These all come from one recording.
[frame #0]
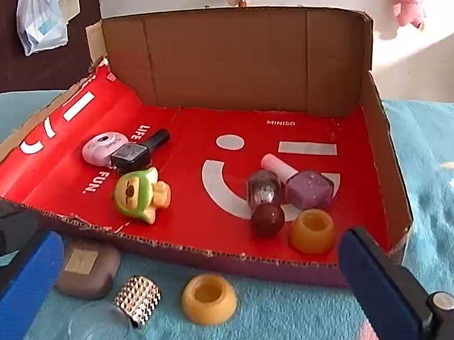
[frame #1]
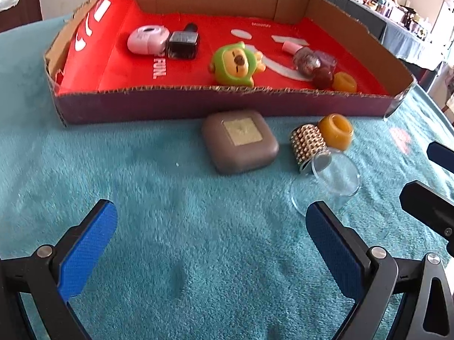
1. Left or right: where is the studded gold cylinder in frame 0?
left
